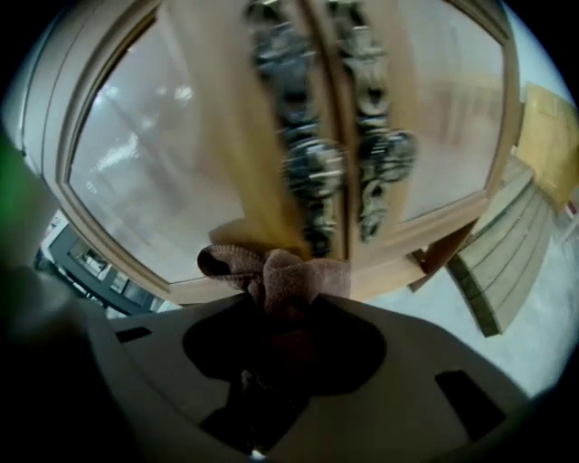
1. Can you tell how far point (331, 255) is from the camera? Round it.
~0.11 m
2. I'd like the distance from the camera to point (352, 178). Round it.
~0.06 m
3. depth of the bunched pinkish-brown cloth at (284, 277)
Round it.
~0.09 m
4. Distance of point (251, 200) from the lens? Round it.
~0.07 m
